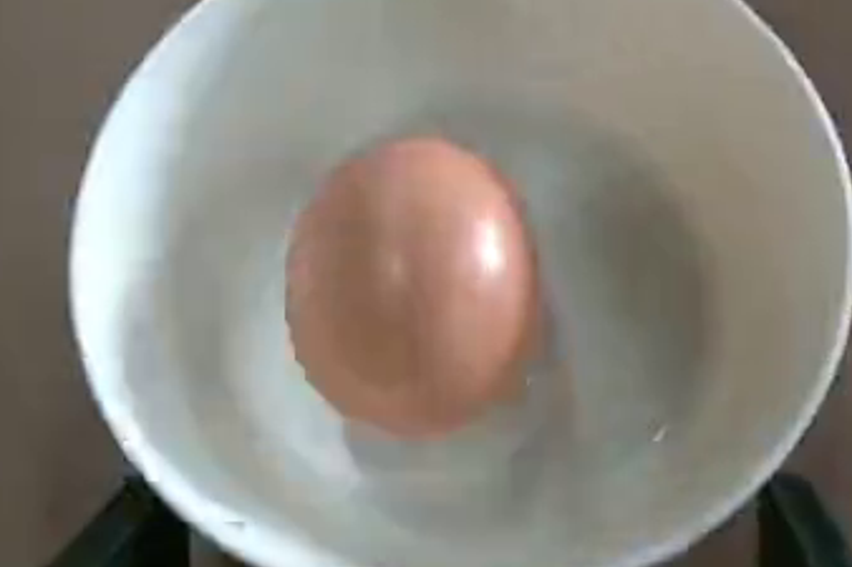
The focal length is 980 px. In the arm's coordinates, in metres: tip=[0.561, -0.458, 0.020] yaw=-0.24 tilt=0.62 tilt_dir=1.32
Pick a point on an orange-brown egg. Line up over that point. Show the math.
Orange-brown egg: pixel (412, 288)
Going straight down, the gripper lands at: (483, 503)
Offset right in the image ≈ -0.010 m
Offset up in the image ≈ 0.026 m
Image right, in the arm's axes = (cos(yaw), sin(yaw)) = (cos(-0.24), sin(-0.24)) = (0.971, -0.238)
Image up, in the arm's axes = (-sin(yaw), cos(yaw)) = (0.238, 0.971)
Move = offset right × image right + offset up × image up = -0.010 × (0.971, -0.238) + 0.026 × (0.238, 0.971) = (-0.004, 0.028) m
Goal = tip + move = (0.561, -0.458) + (-0.004, 0.028) = (0.557, -0.430) m
Length of the move = √((-0.004)² + 0.028²) = 0.028 m
Lined up before the move (within 0.02 m)? 0.028 ≥ 0.02, so no
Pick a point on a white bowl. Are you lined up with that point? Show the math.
White bowl: pixel (732, 97)
Going straight down, the gripper lands at: (483, 503)
Offset right in the image ≈ 0.043 m
Offset up in the image ≈ 0.063 m
Image right, in the arm's axes = (cos(yaw), sin(yaw)) = (cos(-0.24), sin(-0.24)) = (0.971, -0.238)
Image up, in the arm's axes = (-sin(yaw), cos(yaw)) = (0.238, 0.971)
Move = offset right × image right + offset up × image up = 0.043 × (0.971, -0.238) + 0.063 × (0.238, 0.971) = (0.057, 0.051) m
Goal = tip + move = (0.561, -0.458) + (0.057, 0.051) = (0.618, -0.407) m
Length of the move = √(0.057² + 0.051²) = 0.076 m
Lined up (within 0.02 m)? 0.076 ≥ 0.02, so no
